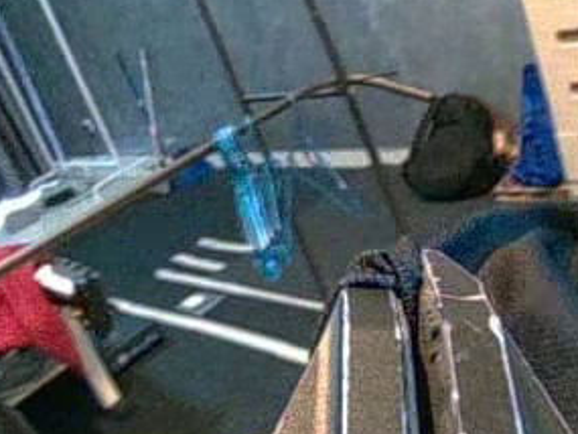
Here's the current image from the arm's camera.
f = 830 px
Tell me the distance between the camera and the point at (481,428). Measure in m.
I'd say 0.074 metres.
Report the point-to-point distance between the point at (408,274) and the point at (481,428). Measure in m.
Just about 0.026 metres.
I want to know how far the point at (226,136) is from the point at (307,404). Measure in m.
Straight line: 1.039 metres.
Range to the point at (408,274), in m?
It's 0.098 metres away.
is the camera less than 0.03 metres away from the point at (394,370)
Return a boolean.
False
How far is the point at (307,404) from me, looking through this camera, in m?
Roughly 0.083 metres from the viewpoint.
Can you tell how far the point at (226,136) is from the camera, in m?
I'd estimate 1.110 metres.
